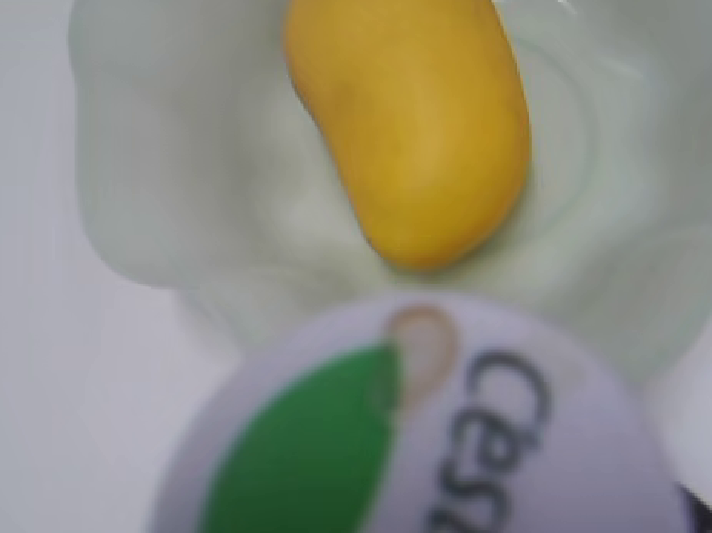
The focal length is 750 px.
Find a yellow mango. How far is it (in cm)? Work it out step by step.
Location: (406, 80)
Edges: (328, 144), (517, 69)
Apparent size = √((517 - 328)² + (144 - 69)²) = 203 px
Actual size ≈ 5.5 cm
Distance from the camera = focal length × actual size / apparent size = 750 × 5.5 / 203 = 20.3 cm
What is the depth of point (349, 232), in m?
0.229
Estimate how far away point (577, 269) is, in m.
0.220
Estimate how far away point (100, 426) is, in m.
0.215
